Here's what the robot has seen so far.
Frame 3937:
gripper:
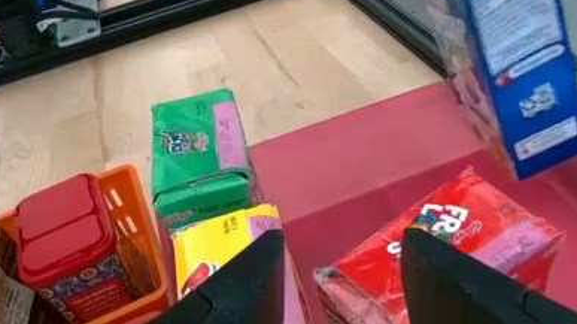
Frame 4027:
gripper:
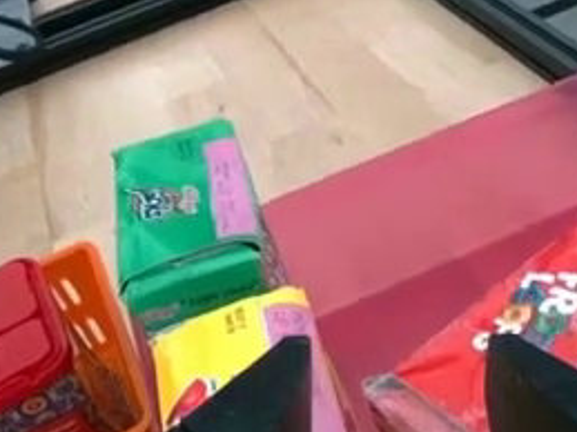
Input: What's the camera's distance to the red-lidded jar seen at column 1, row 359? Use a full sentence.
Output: In this image, the depth of the red-lidded jar seen at column 1, row 359 is roughly 242 mm.
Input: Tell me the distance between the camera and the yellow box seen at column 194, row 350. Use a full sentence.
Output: The image puts the yellow box seen at column 194, row 350 at a depth of 167 mm.
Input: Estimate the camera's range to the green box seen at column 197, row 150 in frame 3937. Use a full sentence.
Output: The image puts the green box seen at column 197, row 150 in frame 3937 at a depth of 215 mm.
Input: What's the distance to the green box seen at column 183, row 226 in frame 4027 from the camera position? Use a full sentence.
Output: The estimated depth of the green box seen at column 183, row 226 in frame 4027 from the camera is 211 mm.
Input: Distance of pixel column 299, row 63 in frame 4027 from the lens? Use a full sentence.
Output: The estimated depth of pixel column 299, row 63 in frame 4027 from the camera is 500 mm.
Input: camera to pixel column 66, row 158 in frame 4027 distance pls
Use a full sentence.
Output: Pixel column 66, row 158 in frame 4027 lies at roughly 487 mm from the camera.
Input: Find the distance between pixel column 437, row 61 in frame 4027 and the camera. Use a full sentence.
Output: The camera sees pixel column 437, row 61 in frame 4027 at a depth of 459 mm.
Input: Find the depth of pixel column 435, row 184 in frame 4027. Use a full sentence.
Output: From the lens, pixel column 435, row 184 in frame 4027 is about 309 mm away.
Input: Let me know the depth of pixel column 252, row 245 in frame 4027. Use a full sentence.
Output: Seen from the camera, pixel column 252, row 245 in frame 4027 lies at a depth of 200 mm.
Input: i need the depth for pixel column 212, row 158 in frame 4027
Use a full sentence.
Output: From the look of it, pixel column 212, row 158 in frame 4027 is 235 mm from the camera.
